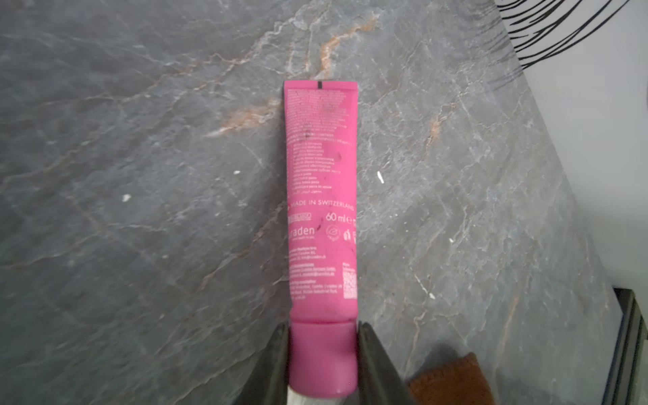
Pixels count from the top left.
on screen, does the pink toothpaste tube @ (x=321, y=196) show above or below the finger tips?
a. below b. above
b
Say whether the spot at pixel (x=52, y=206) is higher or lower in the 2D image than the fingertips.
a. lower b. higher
b
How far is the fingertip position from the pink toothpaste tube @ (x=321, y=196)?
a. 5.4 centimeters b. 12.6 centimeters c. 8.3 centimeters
a
